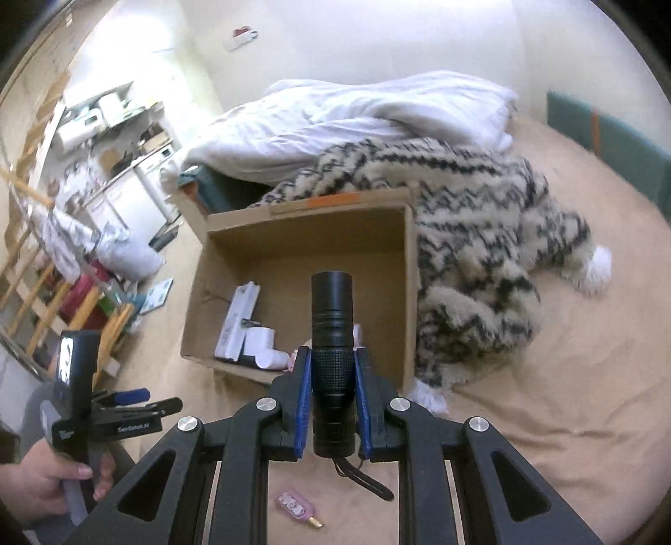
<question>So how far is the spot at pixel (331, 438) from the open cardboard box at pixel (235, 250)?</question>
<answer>349 millimetres</answer>
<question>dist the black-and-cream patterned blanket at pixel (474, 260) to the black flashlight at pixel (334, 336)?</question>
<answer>243 millimetres</answer>
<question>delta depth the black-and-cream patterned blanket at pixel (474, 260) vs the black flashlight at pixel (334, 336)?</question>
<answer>165 millimetres</answer>
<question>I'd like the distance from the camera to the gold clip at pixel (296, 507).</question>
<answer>199 millimetres</answer>
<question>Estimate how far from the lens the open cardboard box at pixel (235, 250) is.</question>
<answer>389 millimetres</answer>
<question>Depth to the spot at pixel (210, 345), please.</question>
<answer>345 millimetres</answer>
